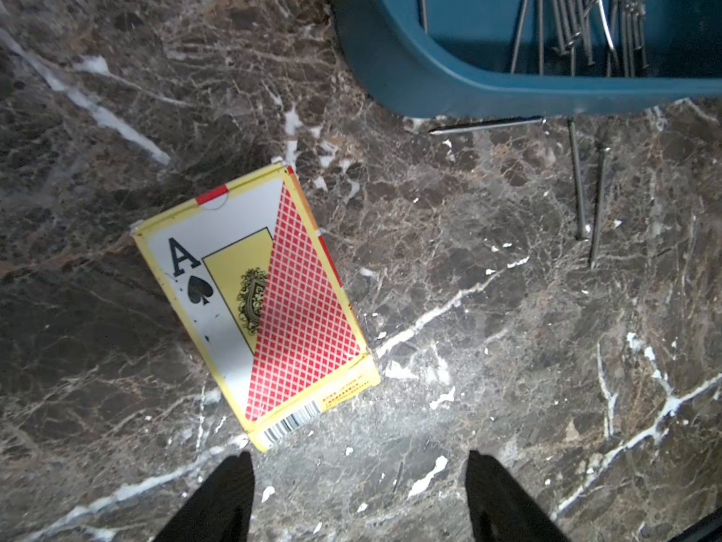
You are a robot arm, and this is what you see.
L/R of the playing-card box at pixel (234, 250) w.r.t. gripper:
Left.
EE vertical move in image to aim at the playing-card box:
Up.
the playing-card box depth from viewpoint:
0.136 m.
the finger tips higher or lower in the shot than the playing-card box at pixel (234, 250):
Lower.
